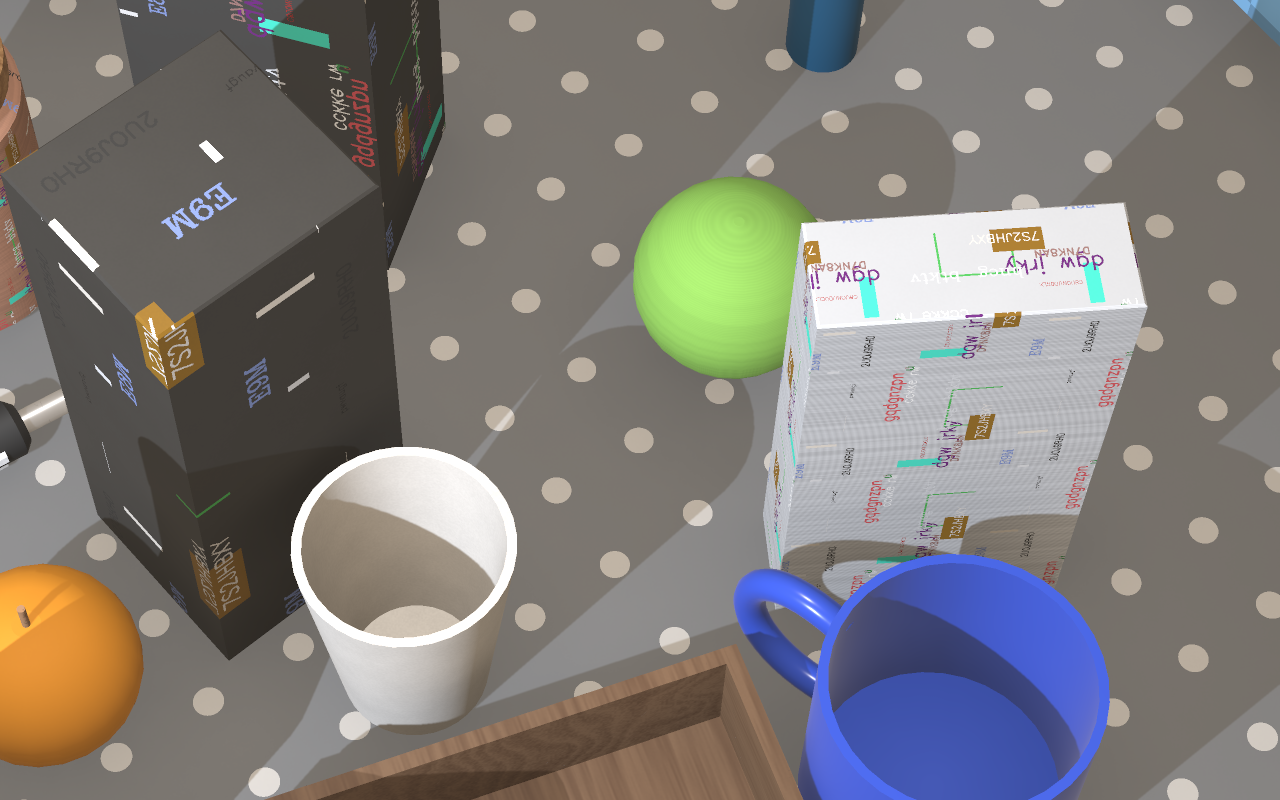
What's the 3D distance the mug seen at [938, 682] to point [119, 471] in centimetres?
Just about 26.5 cm.

Compute the depth of the ball seen at [721, 275] in camera coordinates. Answer in centimetres.
It's 93.1 cm away.

Can you tell how far the mug seen at [938, 682] is from the camera in centimetres?
Its depth is about 92.4 cm.

Estimate the distance between the camera and the box seen at [211, 323]. Answer in centimetres.
Estimated at 77.1 cm.

How far does the camera sit from point [115, 747] in centimetres?
91.0 cm from the camera.

Find how much deeper point [826, 82] is than point [119, 471] in this image. Answer in centimetres.
16.1 cm farther.

Give the depth of point [770, 589] relative to the camera. Answer in centimetres.
Maybe 86.9 cm.

